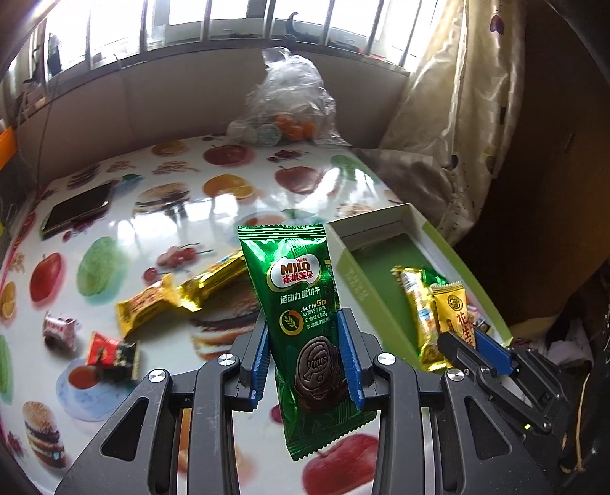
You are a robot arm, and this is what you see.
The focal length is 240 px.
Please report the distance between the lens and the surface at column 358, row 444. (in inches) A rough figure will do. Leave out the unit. 6
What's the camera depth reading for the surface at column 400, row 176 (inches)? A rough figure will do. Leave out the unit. 22
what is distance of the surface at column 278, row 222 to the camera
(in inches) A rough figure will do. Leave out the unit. 12
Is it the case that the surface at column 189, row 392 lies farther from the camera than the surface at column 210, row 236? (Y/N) N
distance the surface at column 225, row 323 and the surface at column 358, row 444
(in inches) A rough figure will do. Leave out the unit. 7
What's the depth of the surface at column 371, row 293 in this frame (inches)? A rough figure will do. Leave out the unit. 8
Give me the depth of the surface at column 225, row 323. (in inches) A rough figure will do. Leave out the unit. 8
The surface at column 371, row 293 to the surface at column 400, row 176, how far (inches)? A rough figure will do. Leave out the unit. 19
